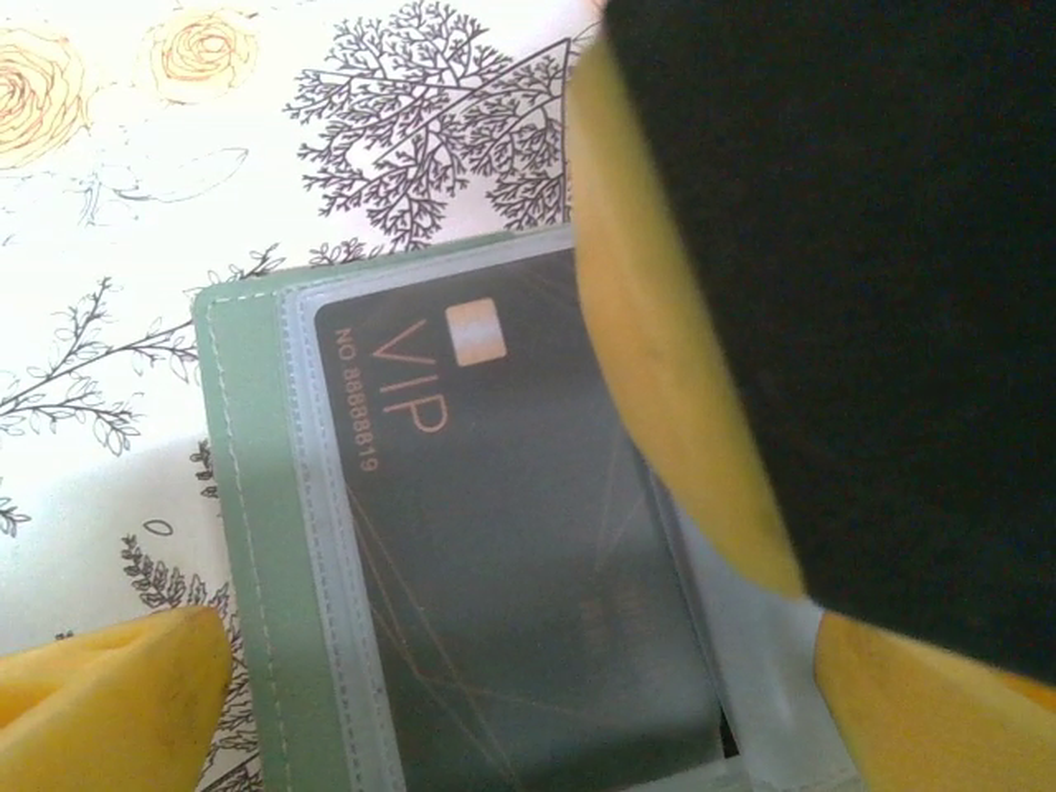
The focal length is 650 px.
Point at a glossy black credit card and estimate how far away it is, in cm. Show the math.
Position in the image: (513, 546)
Opposite edges: (363, 570), (666, 503)
Size in the image = √((666 - 363)² + (570 - 503)²) = 310 px
Real size ≈ 4.9 cm
Depth = focal length × real size / size in the image = 650 × 4.9 / 310 = 10.3 cm
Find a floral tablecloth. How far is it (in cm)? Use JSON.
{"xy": [116, 216], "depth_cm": 12.7}
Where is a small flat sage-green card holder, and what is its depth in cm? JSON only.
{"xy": [249, 497], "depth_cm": 10.3}
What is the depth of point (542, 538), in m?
0.10
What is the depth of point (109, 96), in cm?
13.5
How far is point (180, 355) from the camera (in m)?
0.12
